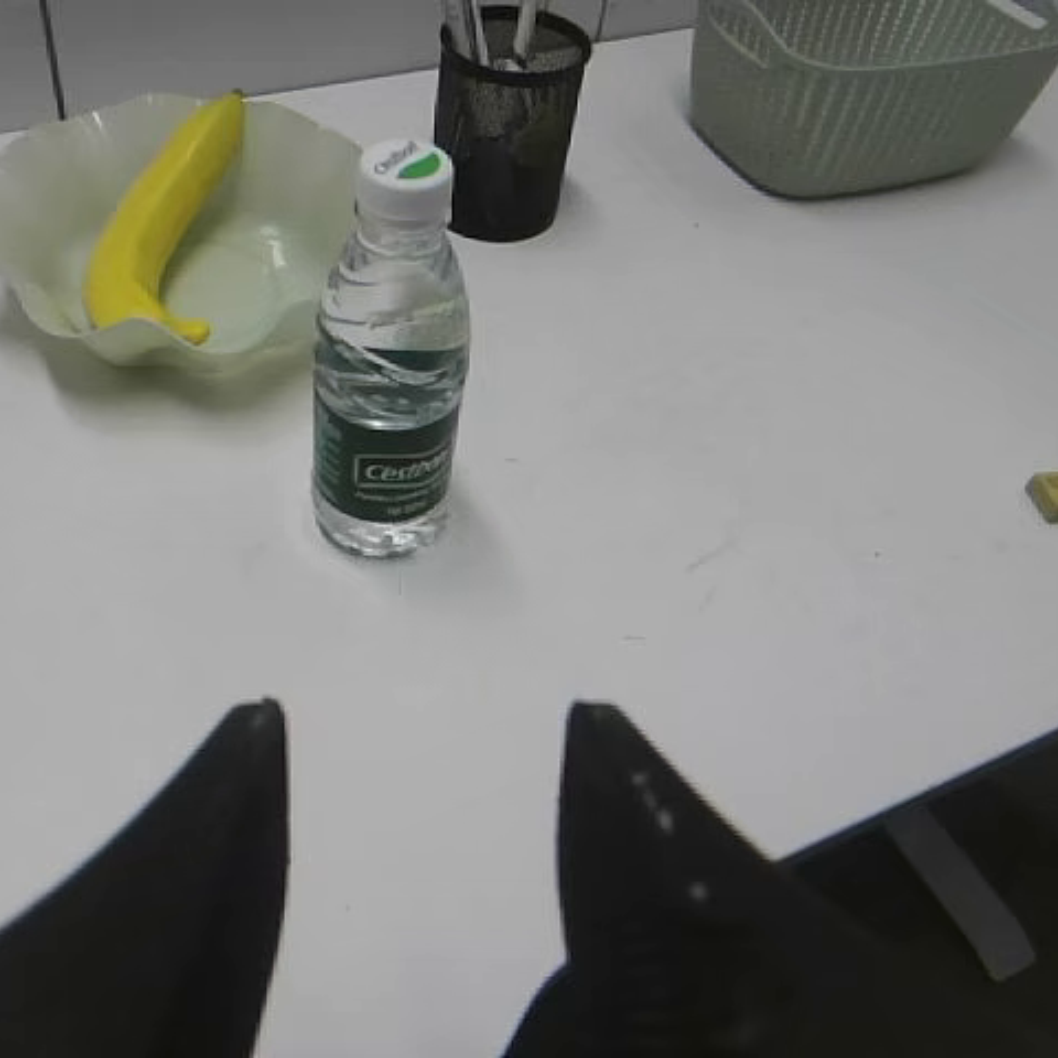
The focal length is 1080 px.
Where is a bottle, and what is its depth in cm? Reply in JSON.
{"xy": [393, 355], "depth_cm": 37.7}
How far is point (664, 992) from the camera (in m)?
0.079
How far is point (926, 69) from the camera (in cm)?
60.6
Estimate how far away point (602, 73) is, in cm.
77.9
